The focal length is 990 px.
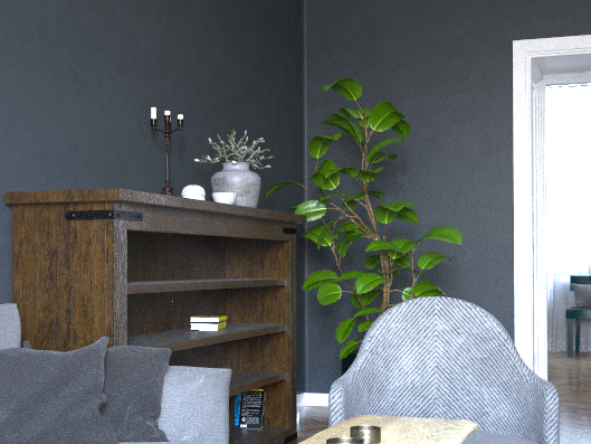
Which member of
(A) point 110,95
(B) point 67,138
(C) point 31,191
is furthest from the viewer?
(A) point 110,95

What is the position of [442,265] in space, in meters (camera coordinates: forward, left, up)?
(6.20, -0.92, -0.27)

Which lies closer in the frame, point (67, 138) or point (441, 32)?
point (67, 138)

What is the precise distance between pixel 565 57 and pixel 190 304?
10.1ft

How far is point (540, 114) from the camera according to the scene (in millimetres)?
6937

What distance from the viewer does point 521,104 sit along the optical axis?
6.04 meters

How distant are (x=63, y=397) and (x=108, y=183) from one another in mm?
1708

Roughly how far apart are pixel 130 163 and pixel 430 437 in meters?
2.57

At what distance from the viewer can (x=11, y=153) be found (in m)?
3.53

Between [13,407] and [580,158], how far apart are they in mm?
8722

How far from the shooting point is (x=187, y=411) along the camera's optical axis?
292 cm

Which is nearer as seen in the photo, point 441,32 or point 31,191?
point 31,191

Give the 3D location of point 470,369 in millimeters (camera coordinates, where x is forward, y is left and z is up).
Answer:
(3026, -539, -453)

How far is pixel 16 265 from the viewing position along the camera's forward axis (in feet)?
11.4

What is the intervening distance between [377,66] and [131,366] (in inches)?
155

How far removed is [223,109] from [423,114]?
1.54 m

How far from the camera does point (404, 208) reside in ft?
17.6

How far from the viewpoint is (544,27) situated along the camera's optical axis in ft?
19.9

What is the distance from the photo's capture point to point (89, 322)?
337 centimetres

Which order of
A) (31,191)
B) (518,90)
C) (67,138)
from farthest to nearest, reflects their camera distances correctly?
1. (518,90)
2. (67,138)
3. (31,191)

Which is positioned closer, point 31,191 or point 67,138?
point 31,191

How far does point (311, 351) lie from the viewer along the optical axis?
646cm

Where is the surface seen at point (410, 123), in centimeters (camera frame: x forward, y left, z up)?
(631, -73, 62)
